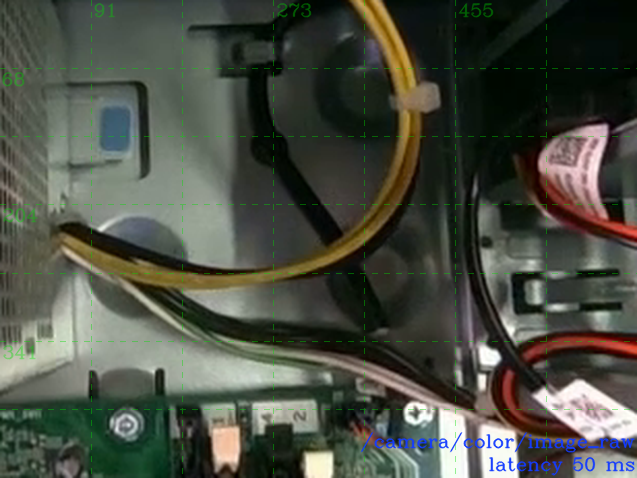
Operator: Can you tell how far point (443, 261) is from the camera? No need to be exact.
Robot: 23 centimetres
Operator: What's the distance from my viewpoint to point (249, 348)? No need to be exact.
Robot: 21 centimetres
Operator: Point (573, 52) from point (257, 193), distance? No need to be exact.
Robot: 9 centimetres
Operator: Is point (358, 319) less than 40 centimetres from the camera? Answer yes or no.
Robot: yes
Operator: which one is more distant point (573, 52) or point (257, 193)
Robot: point (257, 193)
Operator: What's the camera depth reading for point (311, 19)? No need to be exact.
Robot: 23 centimetres
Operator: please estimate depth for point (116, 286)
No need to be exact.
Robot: 21 centimetres
